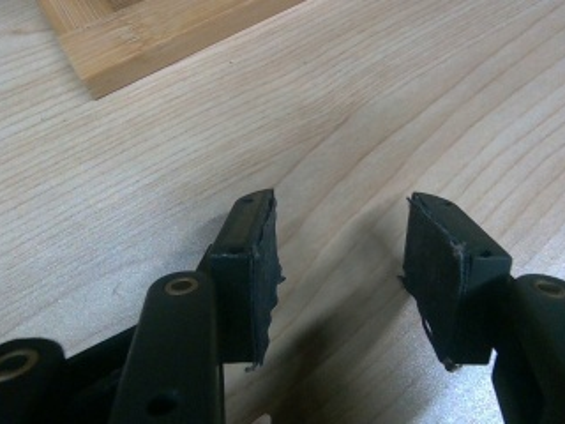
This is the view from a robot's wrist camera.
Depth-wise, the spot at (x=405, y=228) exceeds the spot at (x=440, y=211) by 0.032 metres.
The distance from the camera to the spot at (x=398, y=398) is 0.097 metres.
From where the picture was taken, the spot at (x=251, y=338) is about 0.075 metres away.
